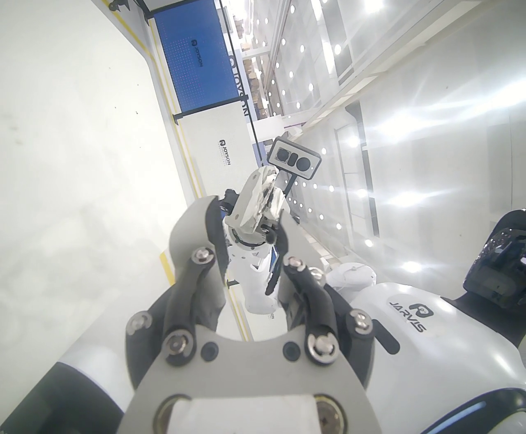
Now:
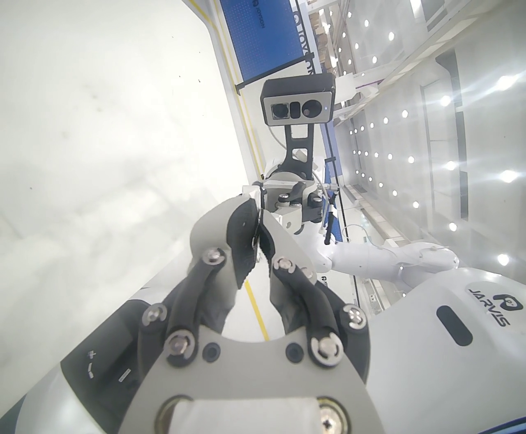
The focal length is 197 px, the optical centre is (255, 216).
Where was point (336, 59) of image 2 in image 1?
[267, 101]
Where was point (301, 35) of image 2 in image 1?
[236, 77]
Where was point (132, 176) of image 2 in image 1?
[56, 218]
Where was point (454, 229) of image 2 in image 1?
[370, 244]
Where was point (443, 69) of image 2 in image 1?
[351, 116]
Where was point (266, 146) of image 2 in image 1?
[205, 175]
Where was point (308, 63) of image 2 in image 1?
[243, 102]
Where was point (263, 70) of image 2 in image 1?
[201, 105]
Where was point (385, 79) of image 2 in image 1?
[307, 122]
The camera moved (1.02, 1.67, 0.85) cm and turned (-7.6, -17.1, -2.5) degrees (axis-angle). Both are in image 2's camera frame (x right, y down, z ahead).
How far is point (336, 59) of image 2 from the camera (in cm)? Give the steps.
In image 1: (267, 101)
Lens distortion: too large to triangulate
Depth by eye ≈ 537.2 cm
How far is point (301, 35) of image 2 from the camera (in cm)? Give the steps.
In image 1: (236, 77)
Lens distortion: too large to triangulate
Depth by eye ≈ 247.8 cm
